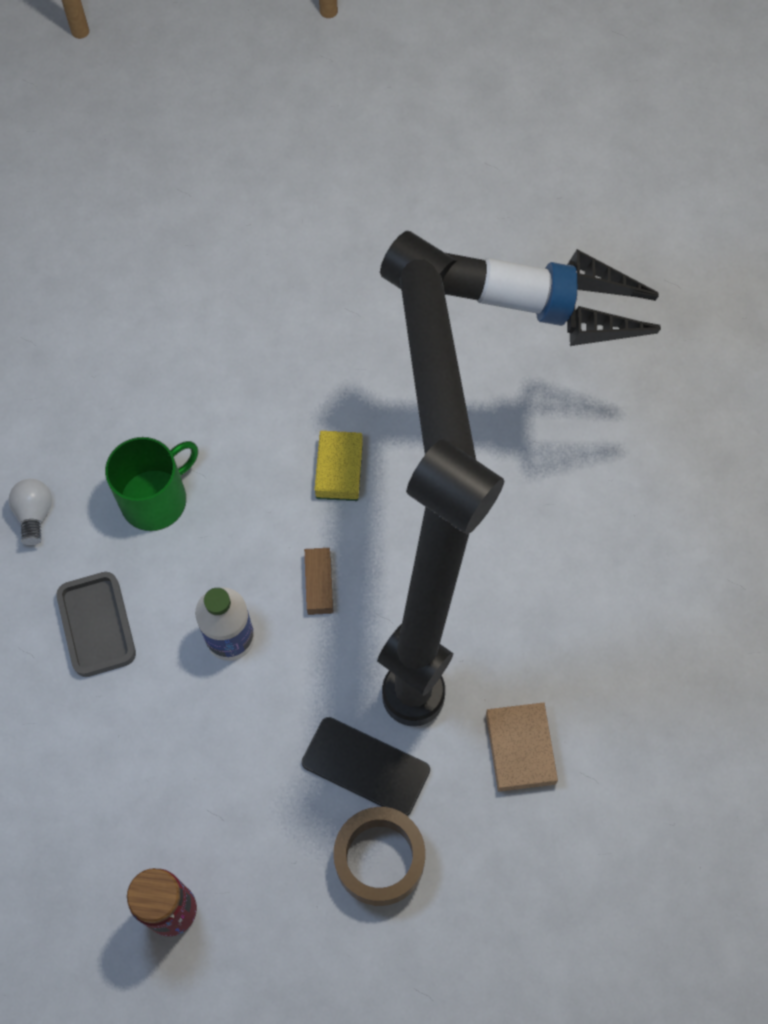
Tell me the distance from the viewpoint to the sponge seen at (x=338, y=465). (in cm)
174 centimeters
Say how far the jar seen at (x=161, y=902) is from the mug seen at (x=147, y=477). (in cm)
57 centimeters
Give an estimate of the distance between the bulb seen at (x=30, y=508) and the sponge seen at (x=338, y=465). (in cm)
39 centimeters
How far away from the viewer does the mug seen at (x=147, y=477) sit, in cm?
177 centimeters
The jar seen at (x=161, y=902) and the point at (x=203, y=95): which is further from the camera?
the point at (x=203, y=95)
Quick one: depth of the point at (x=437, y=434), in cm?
120 centimeters
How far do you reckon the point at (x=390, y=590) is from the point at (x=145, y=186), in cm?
71 centimeters
